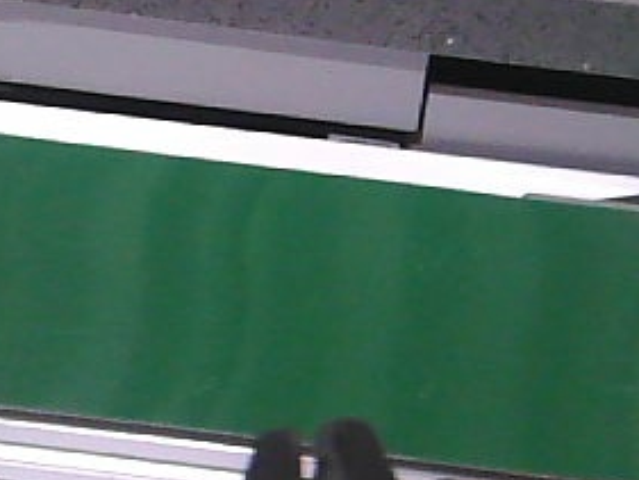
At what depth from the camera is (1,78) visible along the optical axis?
605mm

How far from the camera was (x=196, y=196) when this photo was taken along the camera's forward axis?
0.387m

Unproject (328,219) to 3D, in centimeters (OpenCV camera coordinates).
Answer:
(0.3, -0.7, 38.2)

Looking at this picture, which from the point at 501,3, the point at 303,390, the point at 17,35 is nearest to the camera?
the point at 303,390

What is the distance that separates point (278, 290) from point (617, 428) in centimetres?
10.7

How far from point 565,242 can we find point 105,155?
16.6 cm

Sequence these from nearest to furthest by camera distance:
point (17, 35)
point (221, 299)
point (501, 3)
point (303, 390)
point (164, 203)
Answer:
point (303, 390) → point (221, 299) → point (164, 203) → point (501, 3) → point (17, 35)

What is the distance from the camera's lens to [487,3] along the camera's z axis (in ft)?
1.806

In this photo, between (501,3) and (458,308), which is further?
(501,3)

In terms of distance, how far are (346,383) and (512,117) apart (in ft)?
1.072

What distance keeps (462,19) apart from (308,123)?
0.347 feet

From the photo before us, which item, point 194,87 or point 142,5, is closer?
point 142,5

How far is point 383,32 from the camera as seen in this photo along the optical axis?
0.563m

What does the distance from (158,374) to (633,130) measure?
0.375 m

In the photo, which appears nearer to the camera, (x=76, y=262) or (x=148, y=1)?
(x=76, y=262)

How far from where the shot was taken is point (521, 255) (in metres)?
0.374

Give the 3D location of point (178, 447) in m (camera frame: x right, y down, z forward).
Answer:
(-0.035, 0.052, 0.282)

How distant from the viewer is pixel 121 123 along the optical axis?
59.8cm

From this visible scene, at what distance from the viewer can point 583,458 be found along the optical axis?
28.7 cm

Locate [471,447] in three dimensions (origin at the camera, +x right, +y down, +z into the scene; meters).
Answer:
(0.039, 0.053, 0.288)

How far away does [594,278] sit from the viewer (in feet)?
1.199

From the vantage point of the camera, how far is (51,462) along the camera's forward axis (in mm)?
290
